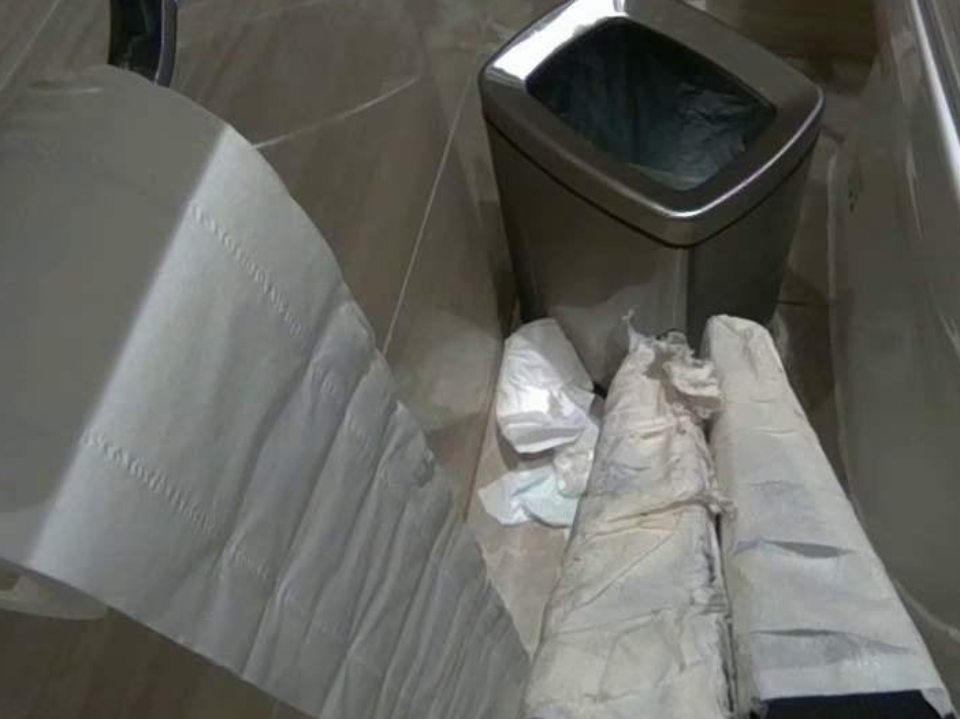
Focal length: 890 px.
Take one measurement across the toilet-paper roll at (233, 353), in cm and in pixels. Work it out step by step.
Physical size ≈ 9.8 cm
Endpoints: (128, 615), (295, 203)
Size in pixels = √((295 − 128)² + (615 − 203)²) = 445 px
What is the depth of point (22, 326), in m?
0.156
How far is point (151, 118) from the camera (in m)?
0.178
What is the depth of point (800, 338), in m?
0.890
